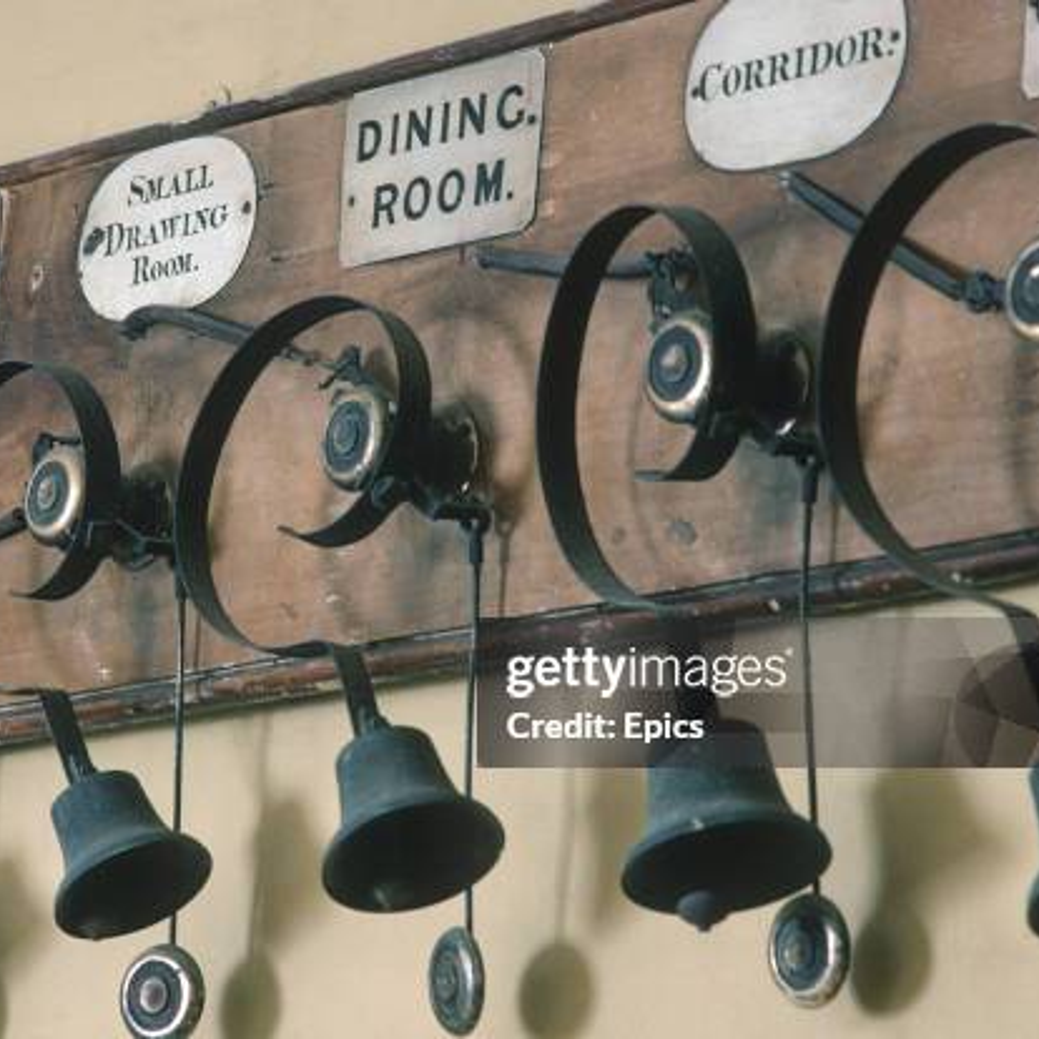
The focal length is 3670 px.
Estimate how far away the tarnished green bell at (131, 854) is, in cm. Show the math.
Edge pixels: (118, 770), (118, 937)
Actual span ~ 11.2 cm
Span in the image = 937 - 770 = 167 px
Distance = focal length * actual span / span in the image = 3670 * 11.2 / 167 = 246.1 cm
